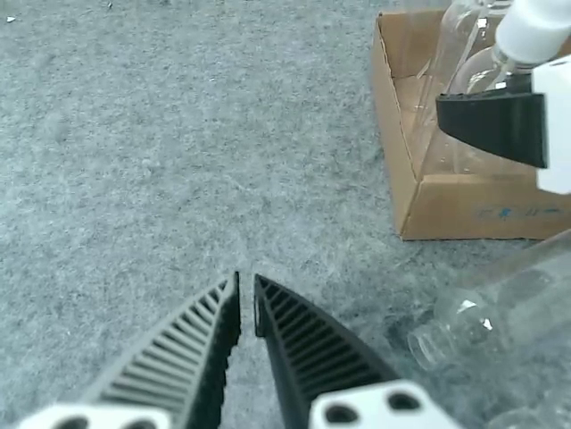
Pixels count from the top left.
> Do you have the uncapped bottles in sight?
yes
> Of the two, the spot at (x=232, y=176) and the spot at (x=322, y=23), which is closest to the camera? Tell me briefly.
It looks like the spot at (x=232, y=176) is nearer.
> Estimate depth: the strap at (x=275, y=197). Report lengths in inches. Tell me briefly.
I can't find the strap in this picture.
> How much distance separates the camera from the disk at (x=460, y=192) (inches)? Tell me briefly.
I don't see the disk anywhere in the frame.
